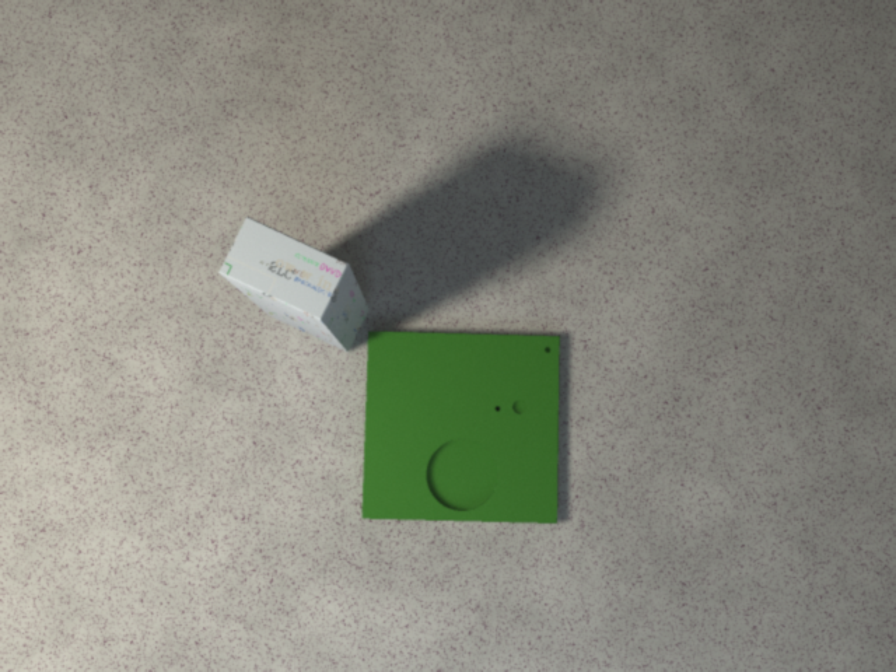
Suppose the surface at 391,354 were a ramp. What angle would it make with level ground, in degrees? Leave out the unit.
0
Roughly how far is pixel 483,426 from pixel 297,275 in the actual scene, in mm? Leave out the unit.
235
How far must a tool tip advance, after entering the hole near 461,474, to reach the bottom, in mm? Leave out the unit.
6
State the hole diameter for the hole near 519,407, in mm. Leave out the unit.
11
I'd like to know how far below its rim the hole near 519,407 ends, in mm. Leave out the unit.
3
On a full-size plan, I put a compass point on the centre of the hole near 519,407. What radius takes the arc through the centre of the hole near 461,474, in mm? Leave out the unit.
68
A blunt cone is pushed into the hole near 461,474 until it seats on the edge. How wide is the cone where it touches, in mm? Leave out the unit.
55
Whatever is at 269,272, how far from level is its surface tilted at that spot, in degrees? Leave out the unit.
0
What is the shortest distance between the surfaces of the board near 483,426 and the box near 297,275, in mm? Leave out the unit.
8
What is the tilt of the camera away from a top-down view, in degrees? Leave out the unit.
7
